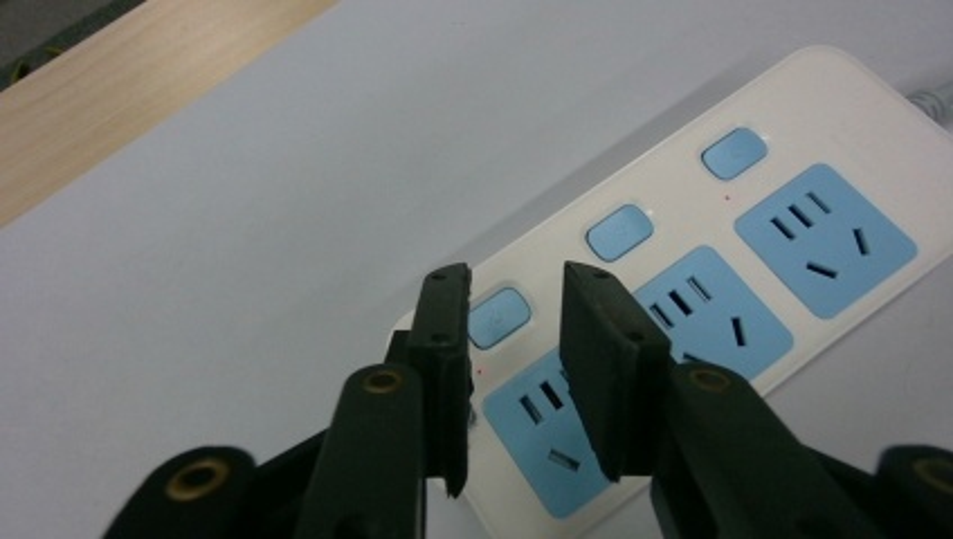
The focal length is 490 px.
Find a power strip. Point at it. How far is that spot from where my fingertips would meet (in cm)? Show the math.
Where the fingertips would meet: at (518, 302), depth ≈ 11.4 cm
Power strip: at (772, 223), depth ≈ 13.4 cm
Forward = object depth - fingertip depth = 13.4 - 11.4 = 2.0 cm
Right of the fingertips ≈ 7.2 cm
Down from the fingertips ≈ -2.0 cm
Total distance = √(forward² + right² + down²) = √(2.0² + 7.2² + (-2.0)²) = 7.7 cm
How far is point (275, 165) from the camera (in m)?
0.192
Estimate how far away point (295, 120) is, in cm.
19.8
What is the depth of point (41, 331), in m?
0.180
